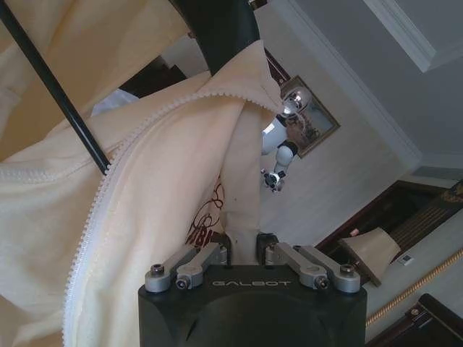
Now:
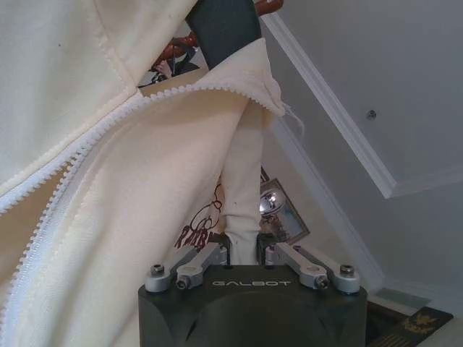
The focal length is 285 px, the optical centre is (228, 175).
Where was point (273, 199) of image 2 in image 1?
[298, 98]
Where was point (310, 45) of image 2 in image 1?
out of view
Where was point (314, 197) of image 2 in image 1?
[341, 87]
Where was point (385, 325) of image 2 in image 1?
[423, 200]
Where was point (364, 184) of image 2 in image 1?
[397, 61]
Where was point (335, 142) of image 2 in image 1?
[360, 18]
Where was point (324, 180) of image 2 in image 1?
[350, 66]
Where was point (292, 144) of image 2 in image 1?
[310, 32]
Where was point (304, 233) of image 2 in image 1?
[335, 128]
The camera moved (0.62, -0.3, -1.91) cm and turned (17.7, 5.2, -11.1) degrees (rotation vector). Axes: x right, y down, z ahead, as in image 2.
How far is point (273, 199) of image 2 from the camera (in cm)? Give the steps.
Match in image 1: (298, 98)
Lens distortion: small
With the camera's turn undone = (298, 98) rotated by (-17.7, -5.2, 11.1) degrees = (274, 200)
Disparity in x = 274 - 273 = 1 px, too small to triangulate
Depth ≈ 188.7 cm
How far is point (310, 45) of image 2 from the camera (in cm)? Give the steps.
Match in image 1: out of view, so can't triangulate
Depth ≈ 276.4 cm
